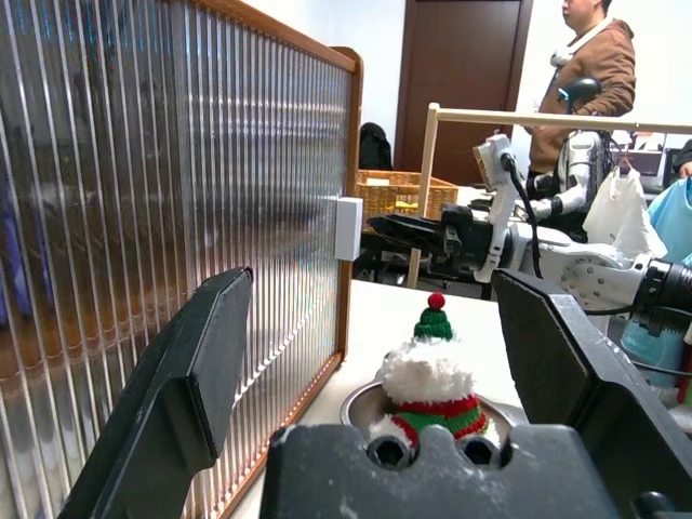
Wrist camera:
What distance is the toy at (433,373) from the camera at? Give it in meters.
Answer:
~0.312 m
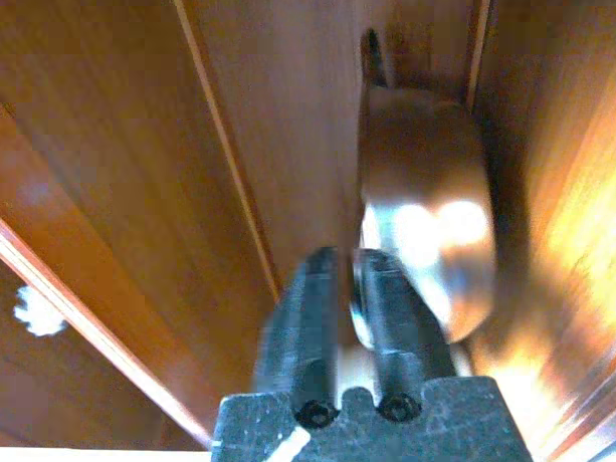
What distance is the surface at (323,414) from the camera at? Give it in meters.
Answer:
~0.070 m
